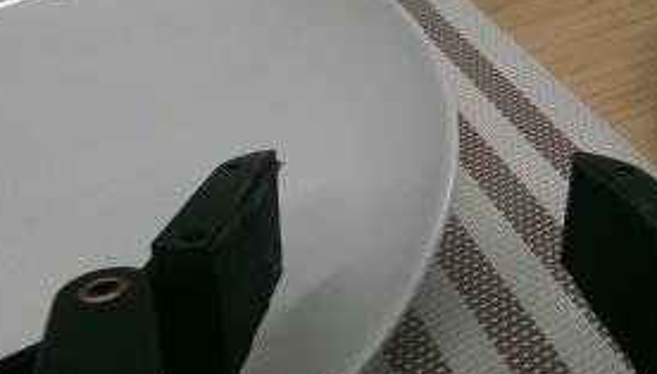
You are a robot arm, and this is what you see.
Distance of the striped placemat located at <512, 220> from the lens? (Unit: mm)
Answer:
133 millimeters
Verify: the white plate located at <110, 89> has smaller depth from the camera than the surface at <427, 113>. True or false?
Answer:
False
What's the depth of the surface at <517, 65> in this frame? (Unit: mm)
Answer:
170 millimeters
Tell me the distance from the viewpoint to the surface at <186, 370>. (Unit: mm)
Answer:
72 millimeters
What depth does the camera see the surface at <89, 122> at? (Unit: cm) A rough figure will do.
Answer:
16 centimeters
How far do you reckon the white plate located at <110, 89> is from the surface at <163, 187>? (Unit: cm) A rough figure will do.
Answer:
5 centimeters
